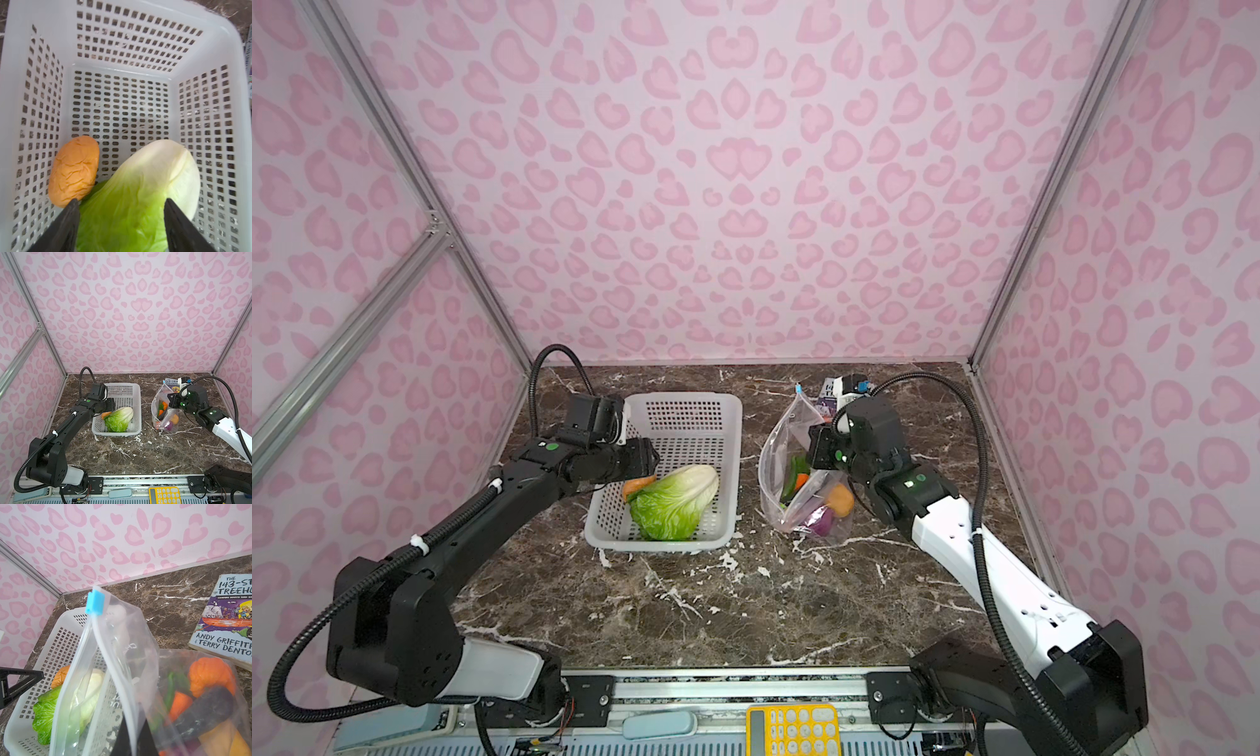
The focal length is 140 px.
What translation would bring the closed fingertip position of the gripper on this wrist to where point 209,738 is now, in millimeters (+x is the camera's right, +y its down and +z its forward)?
(121, 101, 109)

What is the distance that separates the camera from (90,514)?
1.416ft

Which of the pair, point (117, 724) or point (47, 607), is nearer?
point (117, 724)

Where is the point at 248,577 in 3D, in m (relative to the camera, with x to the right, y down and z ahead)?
(0.281, -0.111, 0.307)

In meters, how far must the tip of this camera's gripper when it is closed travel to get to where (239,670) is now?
0.28

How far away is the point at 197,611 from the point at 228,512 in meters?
0.23

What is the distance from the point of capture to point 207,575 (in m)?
0.39

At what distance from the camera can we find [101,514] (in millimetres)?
424

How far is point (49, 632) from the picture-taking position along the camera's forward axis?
0.68 metres

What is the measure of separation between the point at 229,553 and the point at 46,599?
83.4 centimetres

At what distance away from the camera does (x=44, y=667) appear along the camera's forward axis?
16.48 inches

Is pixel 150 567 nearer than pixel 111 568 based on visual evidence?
Yes

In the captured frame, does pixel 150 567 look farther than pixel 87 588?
No

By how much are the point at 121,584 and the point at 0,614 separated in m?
0.54

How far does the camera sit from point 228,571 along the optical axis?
1.209 feet

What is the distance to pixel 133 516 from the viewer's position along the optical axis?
0.40 metres

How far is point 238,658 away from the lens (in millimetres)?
249

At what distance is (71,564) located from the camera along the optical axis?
62.5 cm

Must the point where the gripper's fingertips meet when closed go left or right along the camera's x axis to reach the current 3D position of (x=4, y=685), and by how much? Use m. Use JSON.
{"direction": "left", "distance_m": 0.222}

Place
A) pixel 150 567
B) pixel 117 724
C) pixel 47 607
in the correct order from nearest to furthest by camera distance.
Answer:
pixel 117 724
pixel 150 567
pixel 47 607

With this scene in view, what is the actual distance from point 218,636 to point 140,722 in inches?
11.25

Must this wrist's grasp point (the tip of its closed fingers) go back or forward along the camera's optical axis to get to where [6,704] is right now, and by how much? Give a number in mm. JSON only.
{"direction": "forward", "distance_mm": 169}

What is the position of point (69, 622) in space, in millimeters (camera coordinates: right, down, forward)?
(-179, -24, 464)

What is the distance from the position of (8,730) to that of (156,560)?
61.2cm

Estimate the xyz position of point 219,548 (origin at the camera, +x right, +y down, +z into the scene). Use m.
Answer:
(0.278, -0.226, 0.406)

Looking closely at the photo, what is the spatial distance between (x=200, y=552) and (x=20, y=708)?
65.0cm

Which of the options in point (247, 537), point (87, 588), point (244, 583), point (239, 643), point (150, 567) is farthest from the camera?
point (87, 588)
